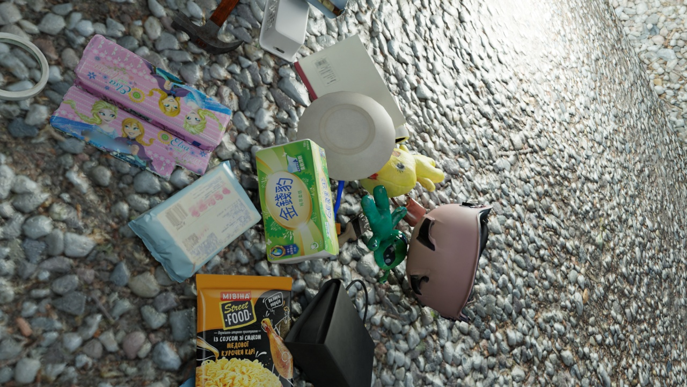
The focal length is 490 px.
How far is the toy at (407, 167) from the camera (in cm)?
99.7
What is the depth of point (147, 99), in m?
0.733
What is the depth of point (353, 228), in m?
0.913
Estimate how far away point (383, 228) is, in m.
0.907
